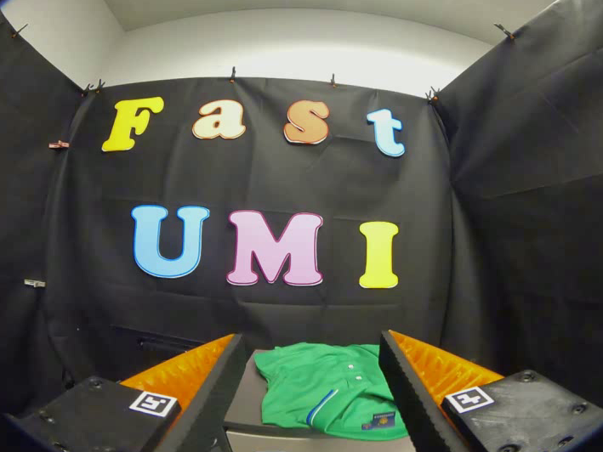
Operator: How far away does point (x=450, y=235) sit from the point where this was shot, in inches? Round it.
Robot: It's about 42 in away.
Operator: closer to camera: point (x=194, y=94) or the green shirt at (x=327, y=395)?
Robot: The green shirt at (x=327, y=395), I think.
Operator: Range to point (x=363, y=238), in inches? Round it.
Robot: Around 43 in.
